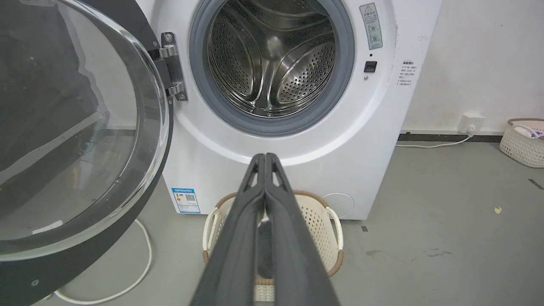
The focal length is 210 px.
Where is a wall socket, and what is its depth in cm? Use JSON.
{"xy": [471, 118], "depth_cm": 96.1}
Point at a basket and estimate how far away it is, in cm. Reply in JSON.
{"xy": [316, 209], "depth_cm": 56.2}
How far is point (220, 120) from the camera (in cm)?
50.3
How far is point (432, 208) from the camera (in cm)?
70.9
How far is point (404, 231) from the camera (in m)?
0.636
